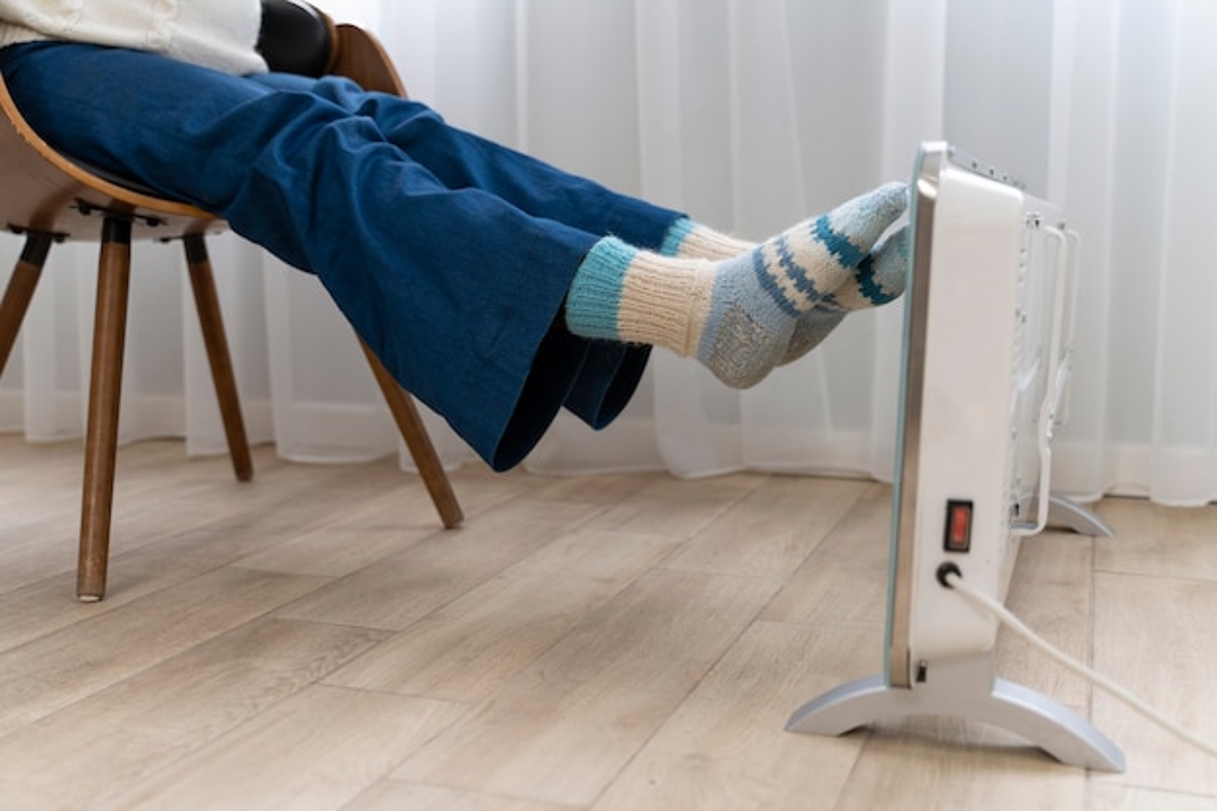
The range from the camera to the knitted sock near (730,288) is 1.8 m.
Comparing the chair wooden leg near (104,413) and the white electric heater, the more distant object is the chair wooden leg.
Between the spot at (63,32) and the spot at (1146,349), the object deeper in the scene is the spot at (1146,349).
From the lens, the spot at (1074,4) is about 2.6 m away.
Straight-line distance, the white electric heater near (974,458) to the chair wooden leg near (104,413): 1.0 m.
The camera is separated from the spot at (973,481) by 1.7 m.
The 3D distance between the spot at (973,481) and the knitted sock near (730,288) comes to 0.3 m.
